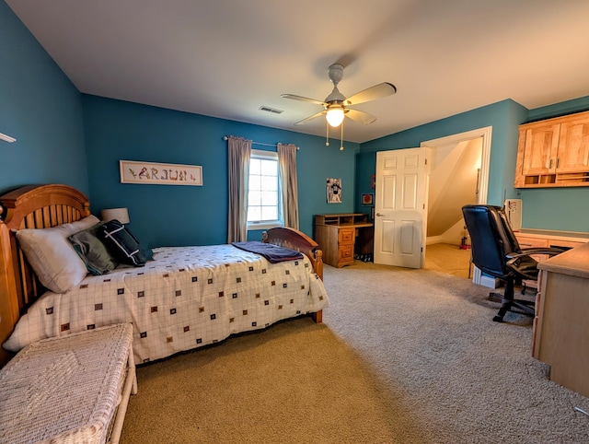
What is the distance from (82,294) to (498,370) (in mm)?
2904

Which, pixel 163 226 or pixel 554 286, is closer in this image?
pixel 554 286

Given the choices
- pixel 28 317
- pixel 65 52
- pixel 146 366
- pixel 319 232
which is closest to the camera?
pixel 28 317

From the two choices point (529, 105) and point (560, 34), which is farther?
point (529, 105)

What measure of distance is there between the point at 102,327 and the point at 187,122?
295 centimetres

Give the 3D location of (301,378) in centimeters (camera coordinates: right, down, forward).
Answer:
(5, 109, 164)

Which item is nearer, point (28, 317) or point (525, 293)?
point (28, 317)

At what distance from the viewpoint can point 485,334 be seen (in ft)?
7.04

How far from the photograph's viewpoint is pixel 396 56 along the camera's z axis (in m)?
2.16

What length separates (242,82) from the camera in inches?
104

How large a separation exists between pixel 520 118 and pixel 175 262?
4.79 m

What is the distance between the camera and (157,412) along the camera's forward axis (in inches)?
54.2

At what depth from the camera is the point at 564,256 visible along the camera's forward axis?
5.48 ft

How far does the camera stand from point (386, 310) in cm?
262

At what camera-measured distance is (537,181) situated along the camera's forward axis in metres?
3.29

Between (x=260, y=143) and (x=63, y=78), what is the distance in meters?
2.45

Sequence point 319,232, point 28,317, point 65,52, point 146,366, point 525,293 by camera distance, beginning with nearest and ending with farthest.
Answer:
point 28,317 → point 146,366 → point 65,52 → point 525,293 → point 319,232

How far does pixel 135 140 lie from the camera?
3168 millimetres

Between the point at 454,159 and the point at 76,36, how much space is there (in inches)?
226

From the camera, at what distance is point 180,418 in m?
1.34

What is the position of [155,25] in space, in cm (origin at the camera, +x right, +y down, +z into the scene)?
(-106, -150, 179)

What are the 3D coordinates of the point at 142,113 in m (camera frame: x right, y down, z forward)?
(-2.06, -1.47, 3.18)

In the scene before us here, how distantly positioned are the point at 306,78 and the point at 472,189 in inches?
189
